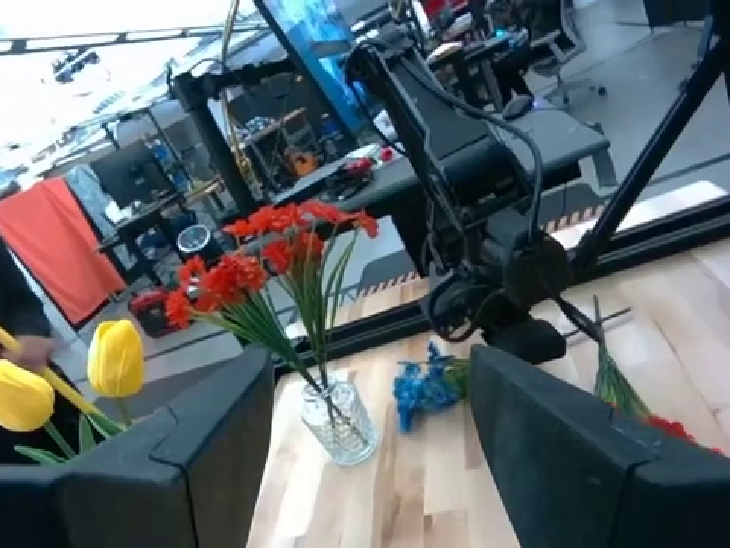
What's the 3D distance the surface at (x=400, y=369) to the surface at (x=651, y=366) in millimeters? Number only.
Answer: 308
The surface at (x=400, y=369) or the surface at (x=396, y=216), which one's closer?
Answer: surface at (x=400, y=369)
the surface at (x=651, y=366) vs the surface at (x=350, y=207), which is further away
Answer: surface at (x=350, y=207)
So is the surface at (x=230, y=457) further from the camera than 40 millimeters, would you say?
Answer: Yes.
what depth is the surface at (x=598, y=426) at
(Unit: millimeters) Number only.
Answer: 70
